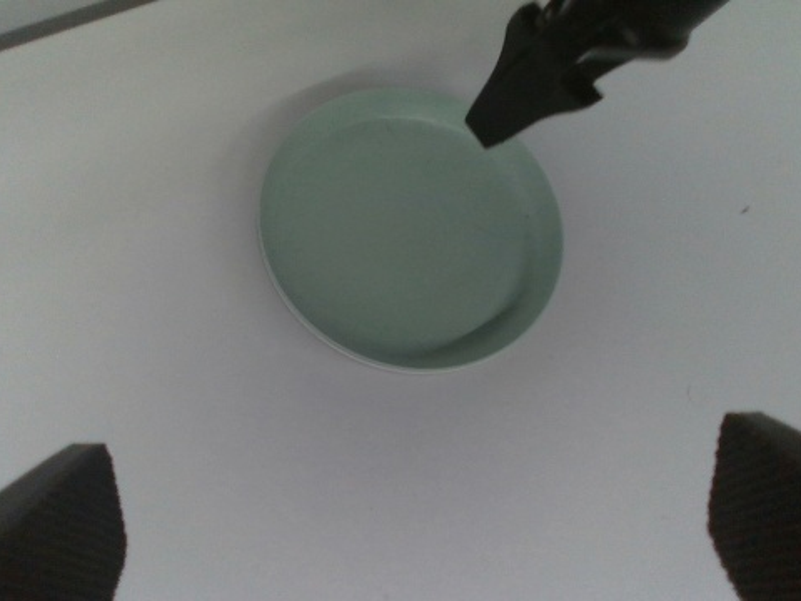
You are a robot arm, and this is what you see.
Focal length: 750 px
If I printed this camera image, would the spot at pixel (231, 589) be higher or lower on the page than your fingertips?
The spot at pixel (231, 589) is lower in the camera image.
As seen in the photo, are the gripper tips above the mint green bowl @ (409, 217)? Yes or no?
No.
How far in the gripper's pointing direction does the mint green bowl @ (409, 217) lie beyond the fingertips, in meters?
It's 0.367 meters.
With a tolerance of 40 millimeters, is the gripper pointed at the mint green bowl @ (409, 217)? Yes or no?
No.
